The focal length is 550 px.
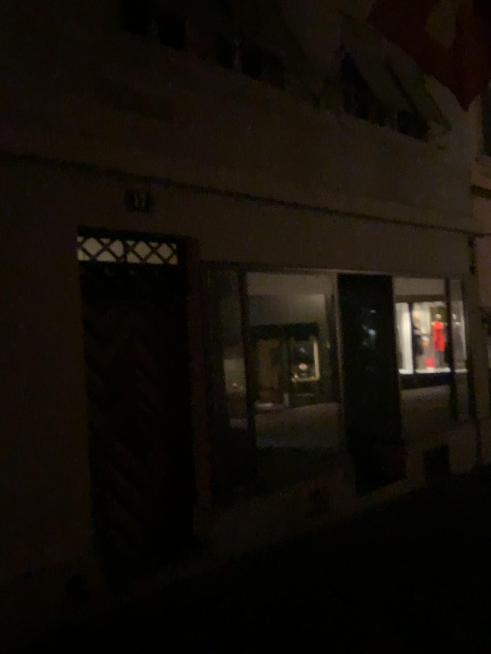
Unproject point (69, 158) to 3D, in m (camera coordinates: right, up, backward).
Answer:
(-1.09, 1.01, -3.43)

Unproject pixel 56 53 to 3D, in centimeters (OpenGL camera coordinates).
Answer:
(-118, 167, -346)

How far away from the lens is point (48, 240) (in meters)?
3.39

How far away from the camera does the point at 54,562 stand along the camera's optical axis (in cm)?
332

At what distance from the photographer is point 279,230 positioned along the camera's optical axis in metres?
4.84

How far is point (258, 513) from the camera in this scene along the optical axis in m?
4.50

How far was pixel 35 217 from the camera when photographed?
3336mm

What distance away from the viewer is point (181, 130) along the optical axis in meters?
4.12

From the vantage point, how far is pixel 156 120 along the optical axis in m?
3.96

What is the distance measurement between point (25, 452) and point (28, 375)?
45 cm

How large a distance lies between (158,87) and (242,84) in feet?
3.03

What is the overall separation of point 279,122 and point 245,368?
2.24 m

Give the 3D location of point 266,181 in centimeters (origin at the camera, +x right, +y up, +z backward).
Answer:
(19, 119, -473)

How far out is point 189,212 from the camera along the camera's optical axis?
418 cm

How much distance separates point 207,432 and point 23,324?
1.64 metres

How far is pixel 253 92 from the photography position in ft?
15.6

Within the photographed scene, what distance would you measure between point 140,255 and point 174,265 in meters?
0.29

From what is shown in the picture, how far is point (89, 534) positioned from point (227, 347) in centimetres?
168
